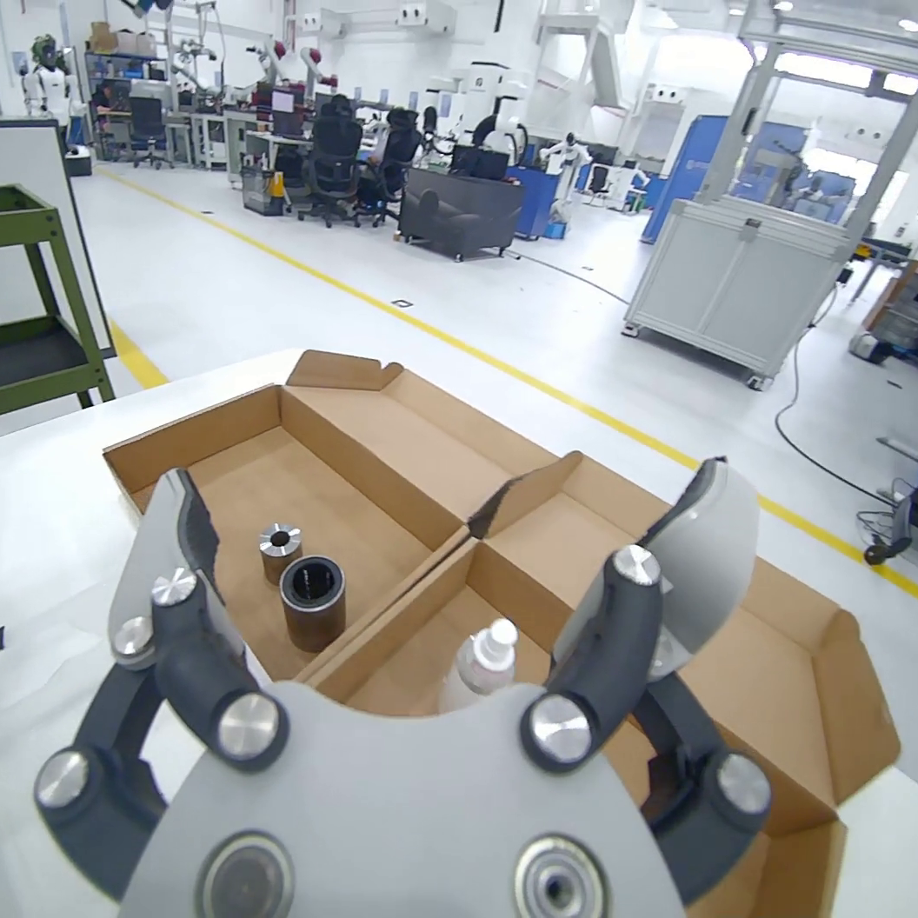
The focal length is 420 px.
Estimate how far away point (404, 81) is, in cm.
547.7
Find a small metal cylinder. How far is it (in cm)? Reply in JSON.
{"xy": [282, 548], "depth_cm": 38.0}
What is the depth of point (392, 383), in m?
0.704
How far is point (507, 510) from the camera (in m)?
0.405
